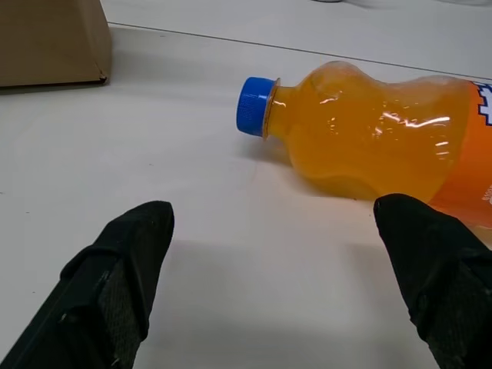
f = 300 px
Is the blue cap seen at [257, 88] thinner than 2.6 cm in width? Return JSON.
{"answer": true}

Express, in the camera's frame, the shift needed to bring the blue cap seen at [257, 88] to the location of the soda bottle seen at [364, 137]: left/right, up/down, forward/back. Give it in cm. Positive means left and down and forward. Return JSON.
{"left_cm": -4.5, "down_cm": 2.6, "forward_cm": -1.8}

